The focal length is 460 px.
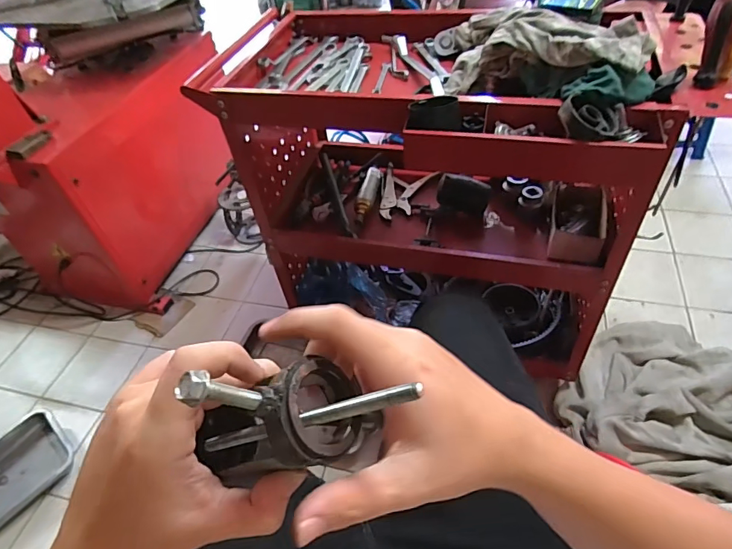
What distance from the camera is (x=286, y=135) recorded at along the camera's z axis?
957 mm

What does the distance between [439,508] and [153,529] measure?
0.31 metres

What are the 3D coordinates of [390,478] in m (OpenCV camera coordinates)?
(0.011, 0.093, 0.208)

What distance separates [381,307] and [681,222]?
35.63 inches

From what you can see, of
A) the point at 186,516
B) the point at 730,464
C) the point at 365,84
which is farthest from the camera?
the point at 730,464

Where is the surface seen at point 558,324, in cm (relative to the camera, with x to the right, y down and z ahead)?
(42.2, 11.0, 100.0)

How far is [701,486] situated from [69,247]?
151.8 cm

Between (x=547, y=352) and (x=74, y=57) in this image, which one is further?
(x=74, y=57)

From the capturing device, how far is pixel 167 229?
132.8cm

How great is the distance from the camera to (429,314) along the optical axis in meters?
0.64

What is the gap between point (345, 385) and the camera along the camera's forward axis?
0.754 ft

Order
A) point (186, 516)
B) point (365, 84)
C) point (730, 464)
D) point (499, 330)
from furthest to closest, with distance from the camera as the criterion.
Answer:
point (730, 464) > point (365, 84) > point (499, 330) > point (186, 516)

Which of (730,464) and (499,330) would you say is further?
(730,464)

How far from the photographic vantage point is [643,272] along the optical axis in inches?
47.17

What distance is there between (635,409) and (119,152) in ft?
4.18

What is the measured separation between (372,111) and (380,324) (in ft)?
3.11

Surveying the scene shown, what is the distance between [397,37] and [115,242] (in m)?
0.86

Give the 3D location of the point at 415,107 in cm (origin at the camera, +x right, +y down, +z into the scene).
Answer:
(6.3, -21.6, 59.0)

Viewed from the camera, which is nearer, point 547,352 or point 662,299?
point 547,352

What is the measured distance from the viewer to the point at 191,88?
27.81 inches

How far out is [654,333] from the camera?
107.1 centimetres

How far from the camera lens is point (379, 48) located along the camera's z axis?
33.66 inches

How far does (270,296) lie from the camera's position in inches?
49.57
